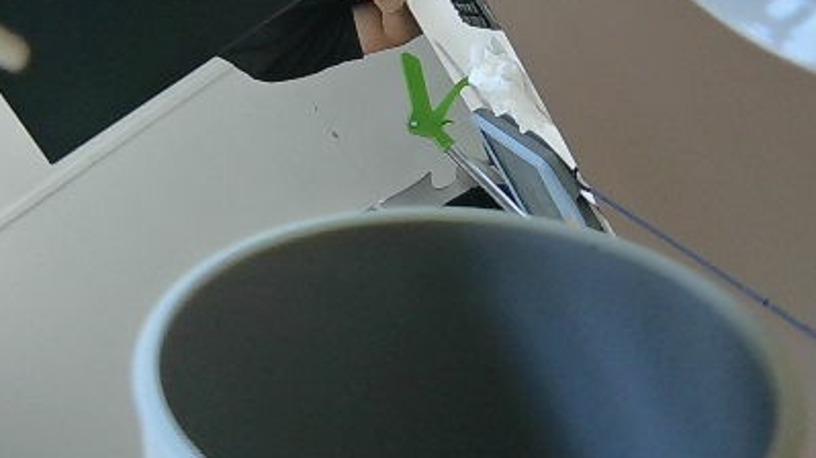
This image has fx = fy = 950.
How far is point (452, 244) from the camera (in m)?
0.15
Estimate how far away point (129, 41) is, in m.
0.70
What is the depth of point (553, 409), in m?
0.15
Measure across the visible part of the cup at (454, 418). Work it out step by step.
True size: about 8.7 cm
Edges: (142, 418), (800, 418)
Apparent size = 800 - 142 = 658 px
